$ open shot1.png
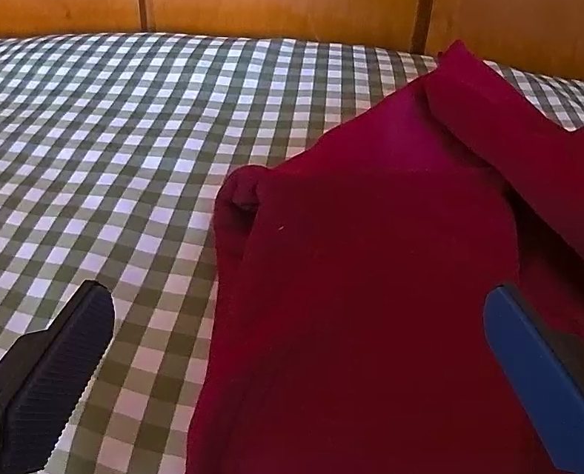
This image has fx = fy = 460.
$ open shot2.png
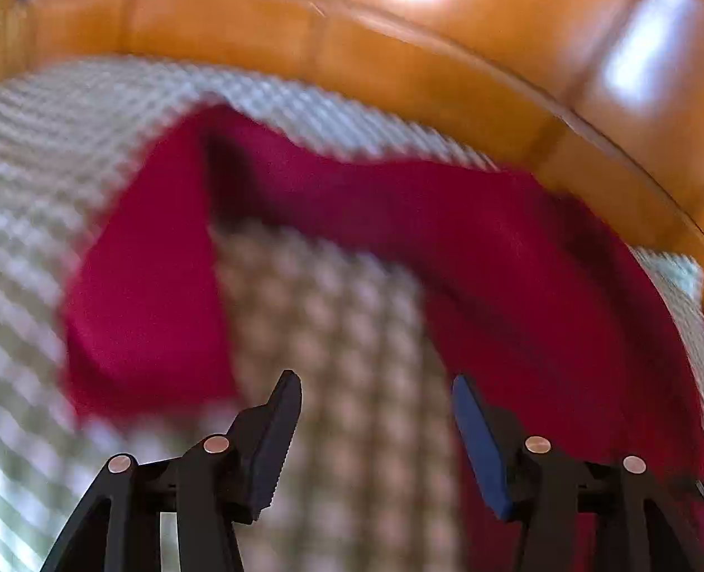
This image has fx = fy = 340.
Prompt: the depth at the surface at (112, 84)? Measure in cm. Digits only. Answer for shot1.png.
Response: 43.3

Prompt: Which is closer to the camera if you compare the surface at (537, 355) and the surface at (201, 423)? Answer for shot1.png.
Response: surface at (537, 355)

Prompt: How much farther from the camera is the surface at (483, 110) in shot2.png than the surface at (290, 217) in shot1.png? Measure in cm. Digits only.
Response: 17.8

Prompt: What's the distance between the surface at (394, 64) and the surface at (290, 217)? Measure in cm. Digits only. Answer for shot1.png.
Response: 32.9

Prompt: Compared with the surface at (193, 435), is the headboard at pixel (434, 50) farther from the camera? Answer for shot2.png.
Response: Yep.

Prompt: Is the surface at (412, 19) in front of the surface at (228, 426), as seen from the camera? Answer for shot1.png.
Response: Nope.

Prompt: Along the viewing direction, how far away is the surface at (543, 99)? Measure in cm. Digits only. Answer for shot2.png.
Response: 40.4

